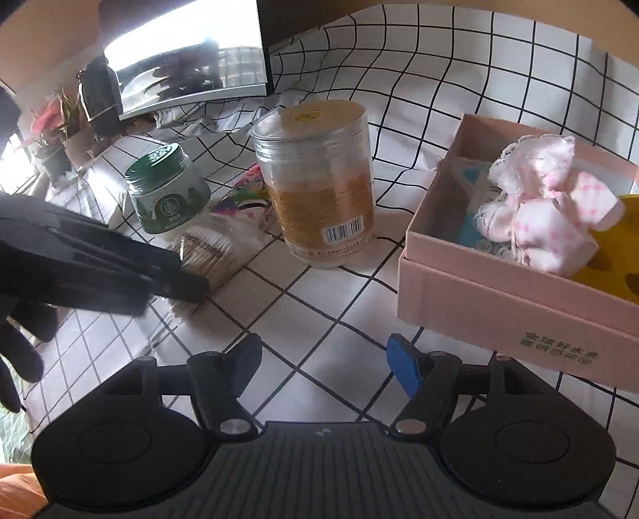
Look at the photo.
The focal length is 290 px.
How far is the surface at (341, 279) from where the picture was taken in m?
From the viewpoint of this photo, the surface at (341, 279) is 0.20 m away.
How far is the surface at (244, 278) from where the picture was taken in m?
From the viewpoint of this photo, the surface at (244, 278) is 0.22 m away.
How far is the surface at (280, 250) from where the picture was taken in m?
From the viewpoint of this photo, the surface at (280, 250) is 0.23 m away.
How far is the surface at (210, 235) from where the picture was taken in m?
From the viewpoint of this photo, the surface at (210, 235) is 0.22 m away.
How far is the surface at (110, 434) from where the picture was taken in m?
From the viewpoint of this photo, the surface at (110, 434) is 0.04 m away.
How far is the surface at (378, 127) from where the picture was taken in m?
From the viewpoint of this photo, the surface at (378, 127) is 0.30 m away.
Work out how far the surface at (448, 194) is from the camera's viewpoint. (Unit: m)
The distance between the lens and the surface at (448, 194) is 0.17 m.
